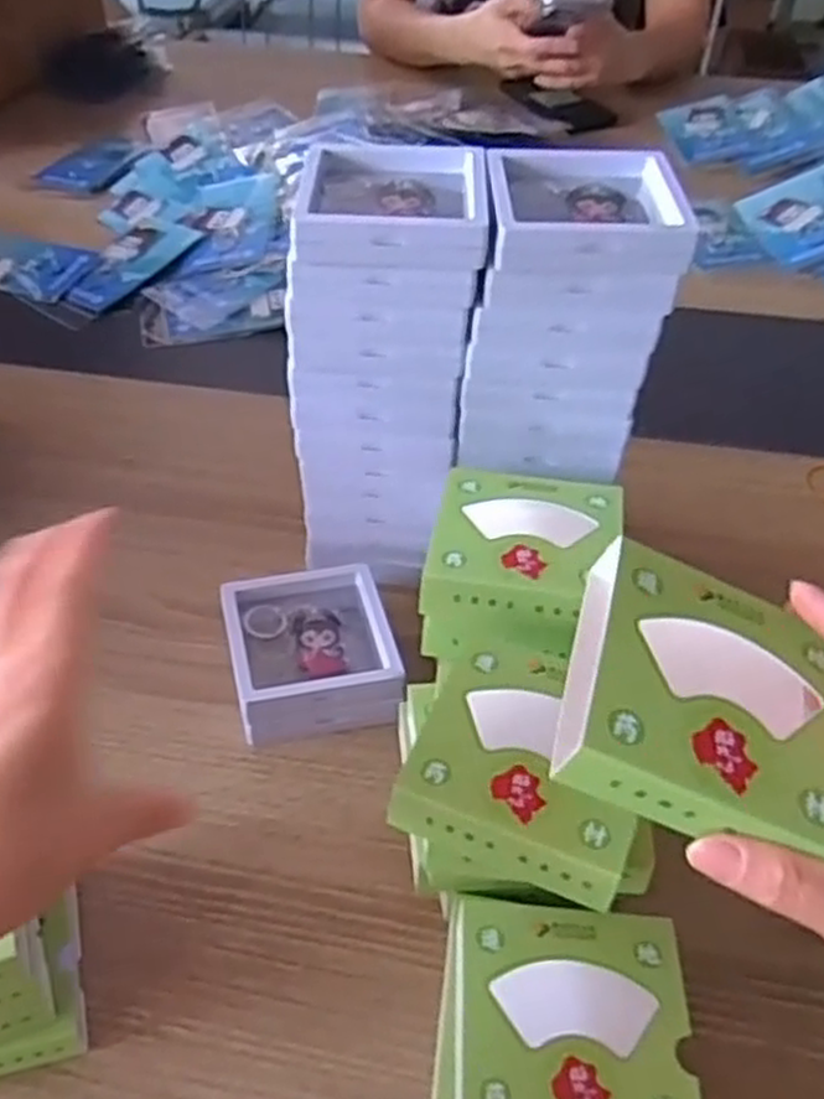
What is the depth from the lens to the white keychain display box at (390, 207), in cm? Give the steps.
Opposite edges: (293, 206), (489, 216)
Actual size across the line of sight ≈ 9.6 cm
Size in the image = sqrt((489 - 293)^2 + (216 - 206)^2) = 196 px
Focal length ≈ 920 px
Depth = focal length * actual size / size in the image = 920 * 9.6 / 196 = 45.1 cm
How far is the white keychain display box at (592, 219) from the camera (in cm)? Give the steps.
Opposite edges: (494, 210), (692, 213)
Actual size across the line of sight ≈ 9.5 cm
Size in the image = sqrt((692 - 494)^2 + (213 - 210)^2) = 198 px
Depth = focal length * actual size / size in the image = 920 * 9.5 / 198 = 44.1 cm
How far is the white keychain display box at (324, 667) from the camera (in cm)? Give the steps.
Opposite edges: (232, 675), (397, 646)
Actual size across the line of sight ≈ 9.7 cm
Size in the image = sqrt((397 - 232)^2 + (675 - 646)^2) = 168 px
Depth = focal length * actual size / size in the image = 920 * 9.7 / 168 = 53.1 cm
